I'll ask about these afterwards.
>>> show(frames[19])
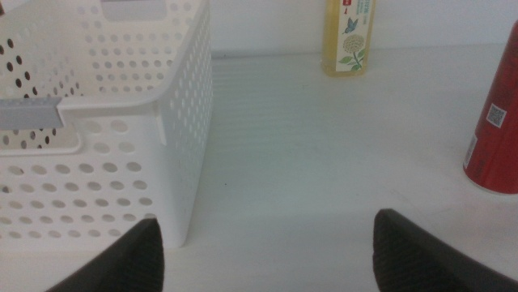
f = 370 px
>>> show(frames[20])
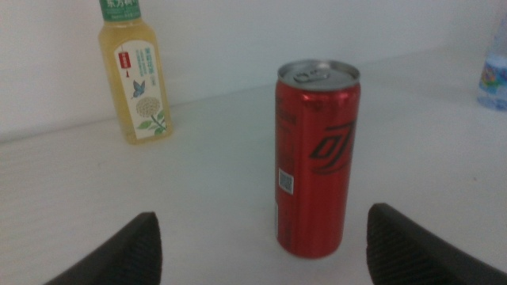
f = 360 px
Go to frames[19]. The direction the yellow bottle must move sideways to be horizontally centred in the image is left.
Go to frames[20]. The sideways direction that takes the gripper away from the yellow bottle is right.
